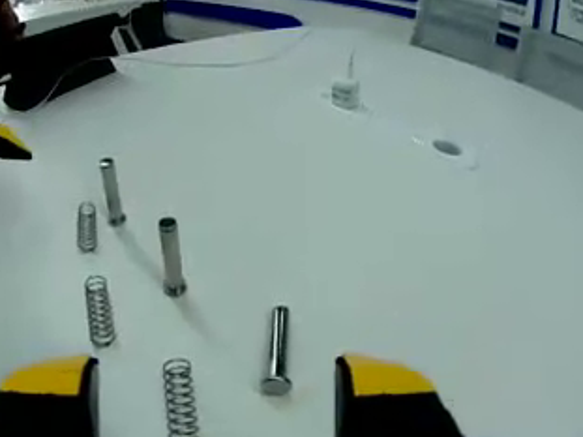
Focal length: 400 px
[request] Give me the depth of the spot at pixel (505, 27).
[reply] ~1.672 m
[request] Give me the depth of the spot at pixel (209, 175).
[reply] ~0.384 m
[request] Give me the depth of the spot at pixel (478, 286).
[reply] ~0.286 m
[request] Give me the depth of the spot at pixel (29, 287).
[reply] ~0.239 m
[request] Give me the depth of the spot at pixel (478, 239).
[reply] ~0.333 m
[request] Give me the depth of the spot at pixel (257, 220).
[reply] ~0.333 m
